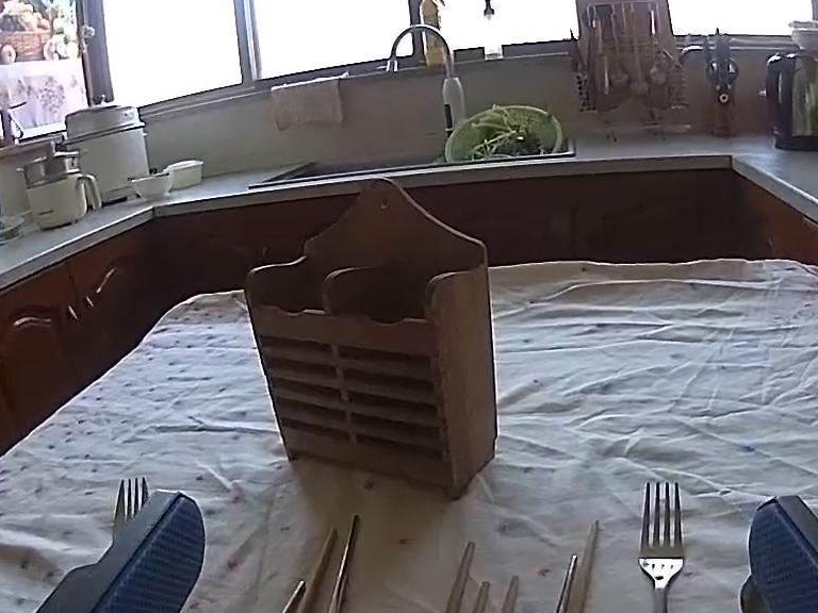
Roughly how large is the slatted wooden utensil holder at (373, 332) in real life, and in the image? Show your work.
True span ≈ 18.6 cm
Opposite edges: (362, 191), (378, 472)
Span in the image = sqrt((378 - 362)^2 + (472 - 191)^2) = 281 px
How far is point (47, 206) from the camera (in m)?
1.446
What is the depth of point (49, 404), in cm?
116.3
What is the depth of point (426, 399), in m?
0.377
